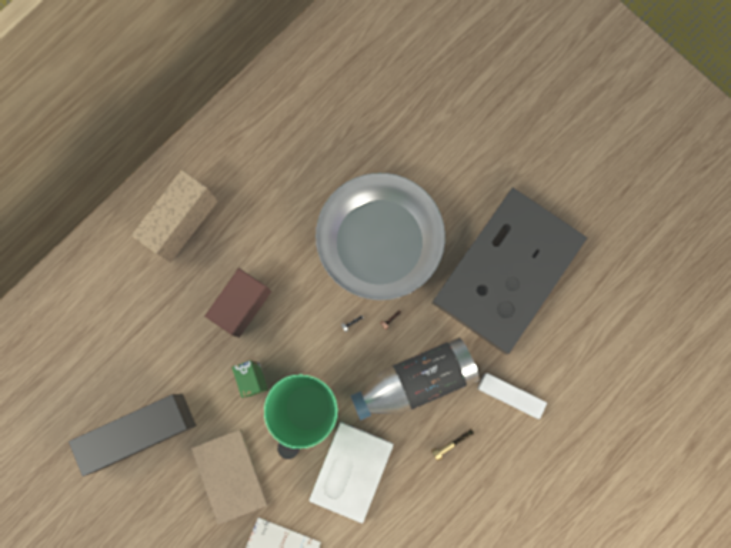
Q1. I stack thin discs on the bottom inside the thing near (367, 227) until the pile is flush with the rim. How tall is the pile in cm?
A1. 4.0

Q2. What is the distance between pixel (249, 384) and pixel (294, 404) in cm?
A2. 8.4

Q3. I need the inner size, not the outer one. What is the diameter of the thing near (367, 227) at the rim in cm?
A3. 14.5

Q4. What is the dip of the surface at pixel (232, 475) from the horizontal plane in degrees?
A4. 0

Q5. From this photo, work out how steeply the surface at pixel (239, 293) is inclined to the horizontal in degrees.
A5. 0

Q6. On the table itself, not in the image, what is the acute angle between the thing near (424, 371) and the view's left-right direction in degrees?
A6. 23

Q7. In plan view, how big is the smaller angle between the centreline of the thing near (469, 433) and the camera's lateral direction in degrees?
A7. 32

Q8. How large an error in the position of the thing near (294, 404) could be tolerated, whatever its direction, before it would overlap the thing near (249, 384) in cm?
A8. 1.4

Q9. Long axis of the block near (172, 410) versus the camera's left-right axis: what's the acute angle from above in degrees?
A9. 25

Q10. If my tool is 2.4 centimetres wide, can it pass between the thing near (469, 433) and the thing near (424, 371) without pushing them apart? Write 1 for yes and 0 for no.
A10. 1

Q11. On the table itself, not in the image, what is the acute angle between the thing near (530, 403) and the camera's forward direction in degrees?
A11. 64

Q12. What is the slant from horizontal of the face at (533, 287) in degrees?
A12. 0

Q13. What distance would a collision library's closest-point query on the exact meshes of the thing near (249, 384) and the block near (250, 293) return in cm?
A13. 3.4

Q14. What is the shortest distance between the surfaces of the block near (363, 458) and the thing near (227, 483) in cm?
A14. 4.8

